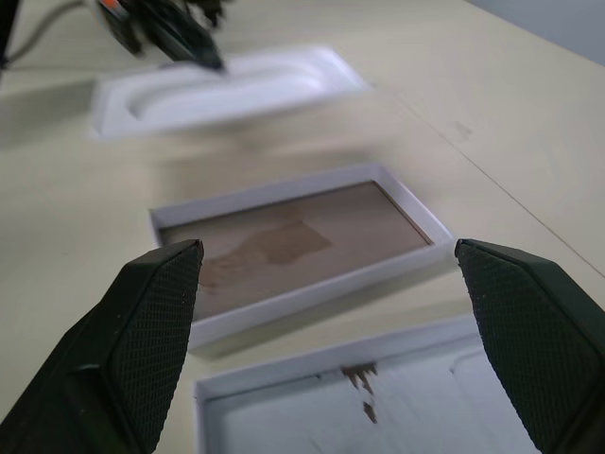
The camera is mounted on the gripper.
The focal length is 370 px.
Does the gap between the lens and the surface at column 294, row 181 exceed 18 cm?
yes
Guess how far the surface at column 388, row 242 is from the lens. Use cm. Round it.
26 cm
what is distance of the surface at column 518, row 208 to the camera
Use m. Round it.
0.30 m
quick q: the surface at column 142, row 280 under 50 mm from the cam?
no
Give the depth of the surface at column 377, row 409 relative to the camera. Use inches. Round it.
7 in
